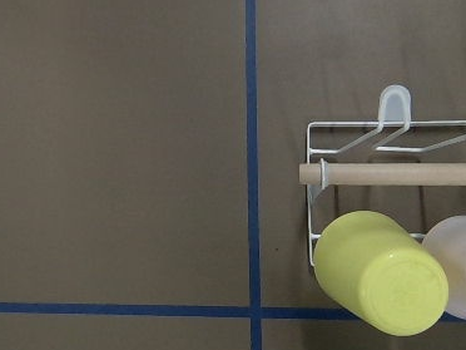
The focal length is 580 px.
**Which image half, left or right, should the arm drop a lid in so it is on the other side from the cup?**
left

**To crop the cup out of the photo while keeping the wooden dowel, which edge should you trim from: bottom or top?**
bottom

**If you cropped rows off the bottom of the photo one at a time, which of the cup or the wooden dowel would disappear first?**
the cup

